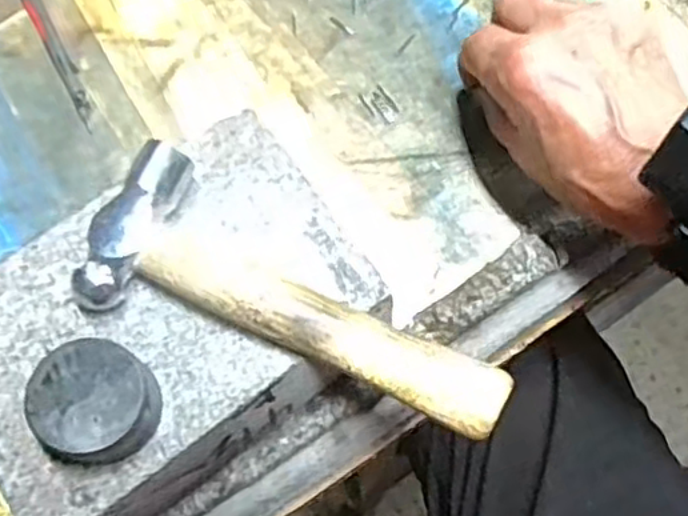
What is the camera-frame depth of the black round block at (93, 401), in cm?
25.8
